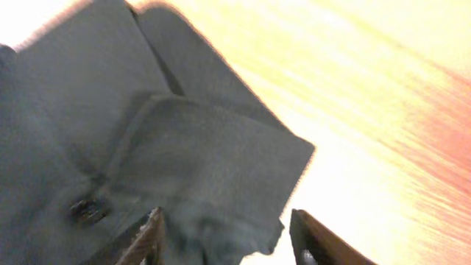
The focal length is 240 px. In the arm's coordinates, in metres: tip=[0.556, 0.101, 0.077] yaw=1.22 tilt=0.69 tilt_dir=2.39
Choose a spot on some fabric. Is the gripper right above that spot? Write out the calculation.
Fabric: at (137, 129)
Going straight down, the gripper lands at: (200, 202)
Gap right in the picture ~ -0.044 m
Gap up in the picture ~ 0.049 m
Picture right, in the arm's axes = (cos(yaw), sin(yaw)) = (cos(1.22), sin(1.22)) = (0.344, 0.939)
Picture up, in the arm's axes = (-sin(yaw), cos(yaw)) = (-0.939, 0.344)
Move = gap right * picture right + gap up * picture up = -0.044 * (0.344, 0.939) + 0.049 * (-0.939, 0.344) = (-0.061, -0.024) m
New position = tip + move = (0.556, 0.101) + (-0.061, -0.024) = (0.495, 0.077) m
Length of the move = sqrt((-0.061)**2 + (-0.024)**2) = 0.066 m
Lined up (within 0.02 m)? 0.066 >= 0.02, so no
